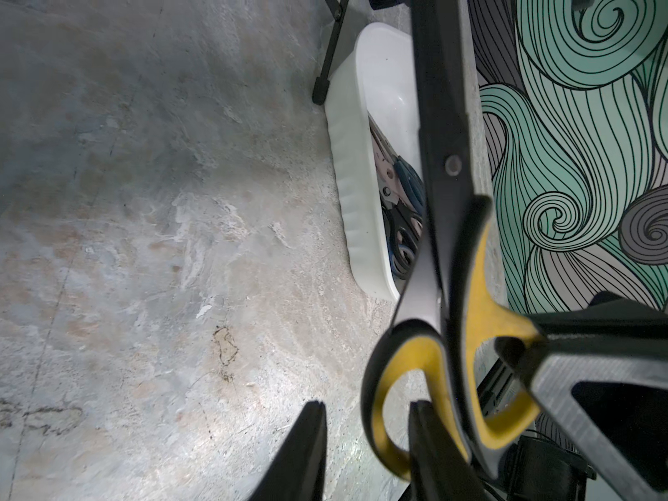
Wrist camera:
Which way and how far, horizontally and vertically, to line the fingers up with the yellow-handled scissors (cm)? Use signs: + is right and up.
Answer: 3, 3
